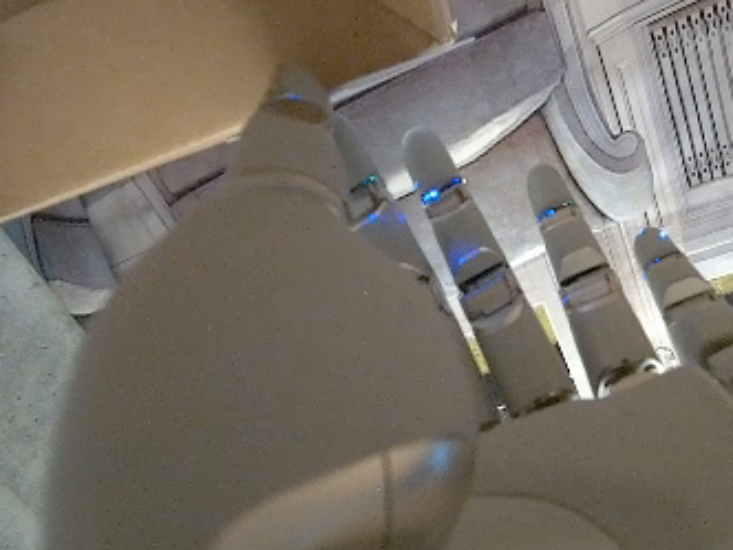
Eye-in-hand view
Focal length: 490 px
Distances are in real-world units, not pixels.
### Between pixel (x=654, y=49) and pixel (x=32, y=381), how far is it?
98.0 cm

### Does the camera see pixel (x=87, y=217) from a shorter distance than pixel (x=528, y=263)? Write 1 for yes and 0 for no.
0

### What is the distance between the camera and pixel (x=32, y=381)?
89.1 cm

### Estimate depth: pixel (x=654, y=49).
49.0 cm

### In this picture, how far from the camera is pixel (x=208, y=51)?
14.4 cm

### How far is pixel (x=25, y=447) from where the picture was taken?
86.3 cm

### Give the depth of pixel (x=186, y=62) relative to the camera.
14.7 cm

